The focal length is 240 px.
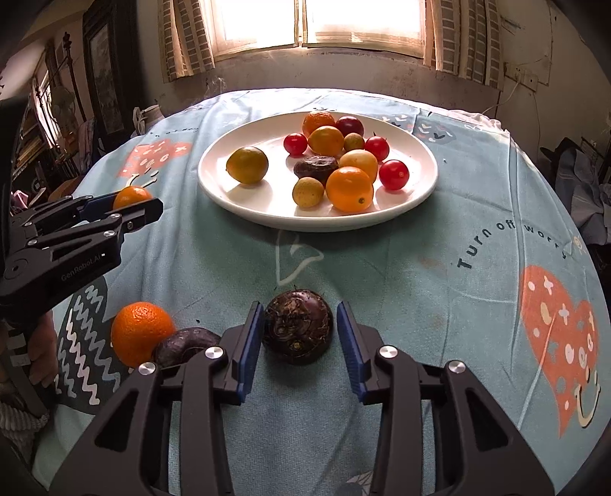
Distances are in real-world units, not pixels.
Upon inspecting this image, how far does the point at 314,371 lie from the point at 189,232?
15.6 centimetres

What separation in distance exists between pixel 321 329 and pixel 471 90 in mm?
1157

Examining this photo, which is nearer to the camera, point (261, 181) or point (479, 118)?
point (261, 181)

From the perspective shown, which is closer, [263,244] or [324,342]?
[324,342]

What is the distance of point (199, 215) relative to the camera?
0.209m

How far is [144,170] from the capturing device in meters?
0.300

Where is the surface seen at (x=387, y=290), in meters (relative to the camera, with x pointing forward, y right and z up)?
(0.147, 0.056, -0.028)

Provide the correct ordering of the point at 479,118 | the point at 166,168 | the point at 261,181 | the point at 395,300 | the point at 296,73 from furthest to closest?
the point at 296,73, the point at 479,118, the point at 166,168, the point at 261,181, the point at 395,300

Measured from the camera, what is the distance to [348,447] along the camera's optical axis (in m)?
0.084

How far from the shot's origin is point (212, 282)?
0.534 ft

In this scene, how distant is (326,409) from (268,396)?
0.107ft

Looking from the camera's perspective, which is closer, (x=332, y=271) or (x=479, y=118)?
(x=332, y=271)

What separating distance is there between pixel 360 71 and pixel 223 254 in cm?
104.2

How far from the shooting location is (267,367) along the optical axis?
4.74 inches

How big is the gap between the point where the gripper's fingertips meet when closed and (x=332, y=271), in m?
0.043

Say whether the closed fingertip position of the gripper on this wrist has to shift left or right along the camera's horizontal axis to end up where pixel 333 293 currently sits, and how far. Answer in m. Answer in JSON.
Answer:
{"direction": "right", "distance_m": 0.019}

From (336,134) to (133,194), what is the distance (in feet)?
0.698

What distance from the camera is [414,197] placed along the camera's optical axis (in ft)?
0.541

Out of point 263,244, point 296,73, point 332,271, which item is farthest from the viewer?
point 296,73

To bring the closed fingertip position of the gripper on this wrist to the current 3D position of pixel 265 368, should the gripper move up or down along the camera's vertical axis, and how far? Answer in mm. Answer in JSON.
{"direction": "down", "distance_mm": 32}

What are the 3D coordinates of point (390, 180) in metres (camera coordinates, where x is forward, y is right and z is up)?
(0.202, 0.082, 0.064)

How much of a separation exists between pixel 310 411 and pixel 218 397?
0.202ft

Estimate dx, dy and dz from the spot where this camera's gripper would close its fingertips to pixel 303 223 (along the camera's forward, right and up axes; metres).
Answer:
(0.022, -0.001, 0.053)

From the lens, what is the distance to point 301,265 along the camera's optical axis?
164mm

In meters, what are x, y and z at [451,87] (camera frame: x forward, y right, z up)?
(0.681, 0.644, 0.699)

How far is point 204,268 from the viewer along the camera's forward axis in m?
0.170

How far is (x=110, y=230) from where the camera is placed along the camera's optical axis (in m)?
0.104
